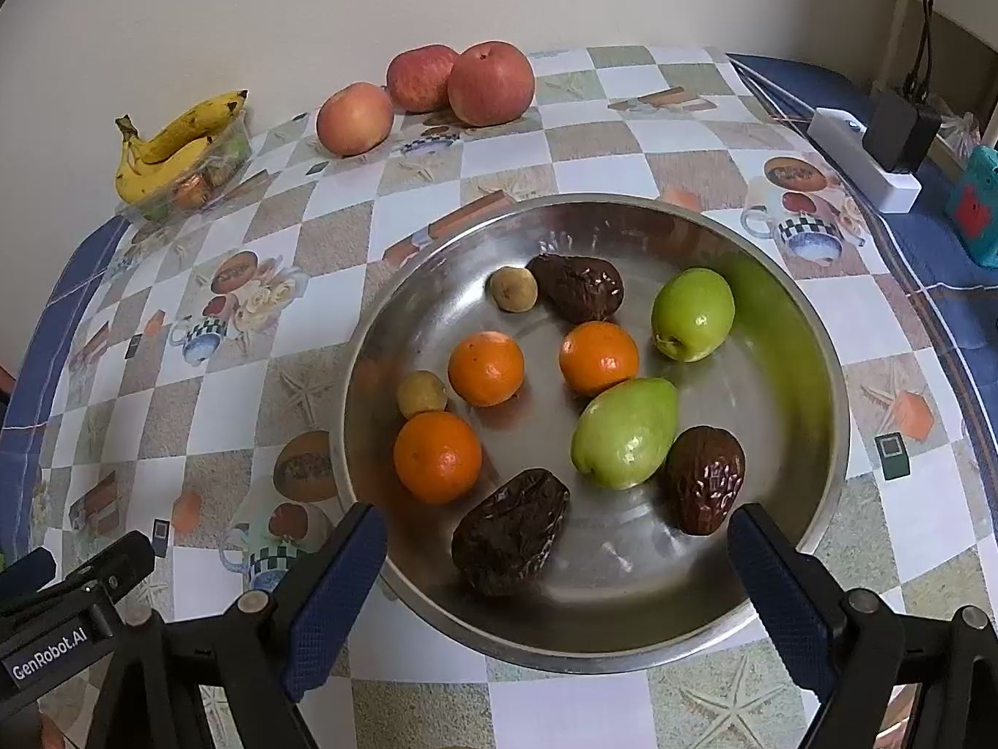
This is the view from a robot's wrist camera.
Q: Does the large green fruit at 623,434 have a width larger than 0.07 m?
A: No.
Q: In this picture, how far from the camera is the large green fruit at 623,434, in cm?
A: Close to 16.8 cm.
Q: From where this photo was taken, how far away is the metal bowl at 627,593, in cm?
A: I'd estimate 16.7 cm.
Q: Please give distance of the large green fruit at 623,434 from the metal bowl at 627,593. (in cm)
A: I'd say 6.6 cm.
